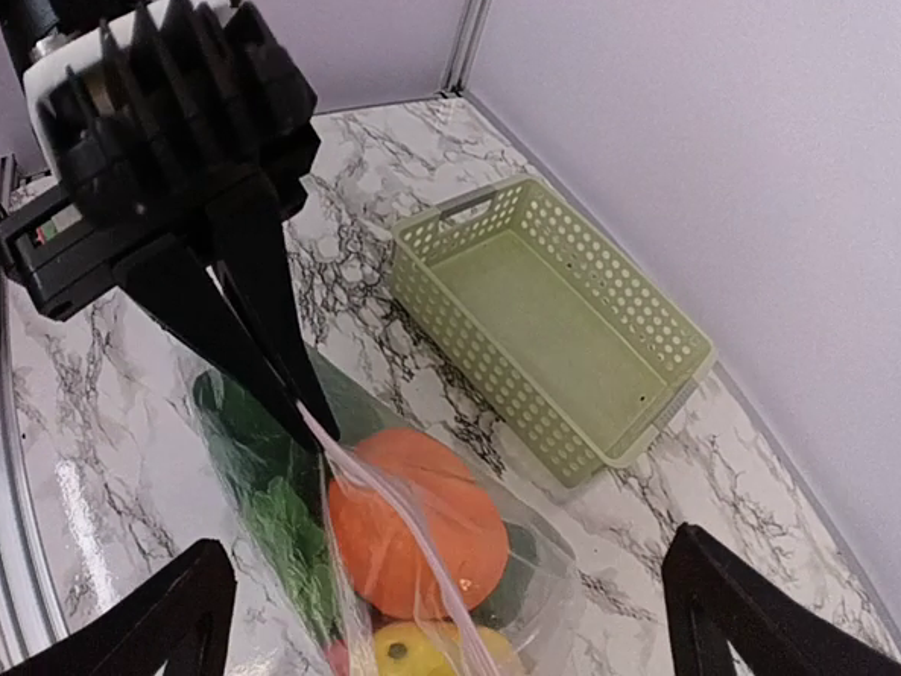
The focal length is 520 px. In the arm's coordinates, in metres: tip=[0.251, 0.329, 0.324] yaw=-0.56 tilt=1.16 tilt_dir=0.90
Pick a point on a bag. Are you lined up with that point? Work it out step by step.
Bag: pixel (412, 565)
Going straight down, the gripper lands at: (388, 609)
Error right in the picture ≈ 0.005 m
Error up in the picture ≈ 0.013 m
Picture right, in the arm's axes = (cos(yaw), sin(yaw)) = (cos(-0.56), sin(-0.56)) = (0.847, -0.531)
Picture up, in the arm's axes = (-sin(yaw), cos(yaw)) = (0.531, 0.847)
Move = error right × picture right + error up × picture up = 0.005 × (0.847, -0.531) + 0.013 × (0.531, 0.847) = (0.011, 0.008) m
Goal = tip + move = (0.251, 0.329) + (0.011, 0.008) = (0.262, 0.337) m
Length of the move = √(0.011² + 0.008²) = 0.014 m
Lined up (within 0.02 m)? 0.014 < 0.02, so yes
